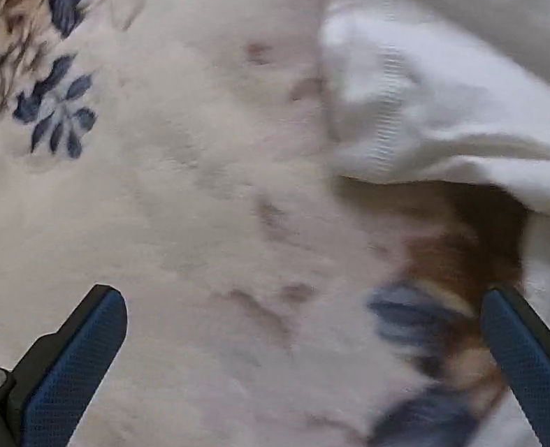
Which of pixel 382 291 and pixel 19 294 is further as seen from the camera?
pixel 19 294

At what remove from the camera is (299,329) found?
186 millimetres

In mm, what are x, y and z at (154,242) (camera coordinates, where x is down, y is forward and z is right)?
(11, 213, -62)

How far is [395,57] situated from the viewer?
0.578 ft

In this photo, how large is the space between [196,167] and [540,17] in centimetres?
18.7

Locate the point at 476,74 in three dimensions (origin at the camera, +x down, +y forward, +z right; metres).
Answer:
(-0.065, 0.166, 0.090)

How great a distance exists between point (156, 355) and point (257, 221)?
0.089 meters

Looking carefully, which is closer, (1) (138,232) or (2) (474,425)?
(2) (474,425)

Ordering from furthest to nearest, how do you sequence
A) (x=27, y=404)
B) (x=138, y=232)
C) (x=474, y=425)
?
(x=138, y=232) > (x=474, y=425) > (x=27, y=404)

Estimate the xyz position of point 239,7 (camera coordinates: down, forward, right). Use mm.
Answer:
(-114, 206, -21)

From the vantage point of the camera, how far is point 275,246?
0.631ft

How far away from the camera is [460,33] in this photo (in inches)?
6.73

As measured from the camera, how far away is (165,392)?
203 millimetres

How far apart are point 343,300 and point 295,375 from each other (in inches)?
1.59

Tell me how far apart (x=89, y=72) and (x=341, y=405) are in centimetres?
23.0

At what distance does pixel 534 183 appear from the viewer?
15.2 centimetres

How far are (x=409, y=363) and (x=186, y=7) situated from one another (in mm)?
218

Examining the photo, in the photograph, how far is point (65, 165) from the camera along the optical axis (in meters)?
0.236

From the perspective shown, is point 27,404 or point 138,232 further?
point 138,232

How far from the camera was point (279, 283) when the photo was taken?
19.1cm

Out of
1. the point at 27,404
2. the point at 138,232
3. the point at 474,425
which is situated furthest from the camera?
the point at 138,232

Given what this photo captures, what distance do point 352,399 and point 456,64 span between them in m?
0.157

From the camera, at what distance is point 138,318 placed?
21.3cm
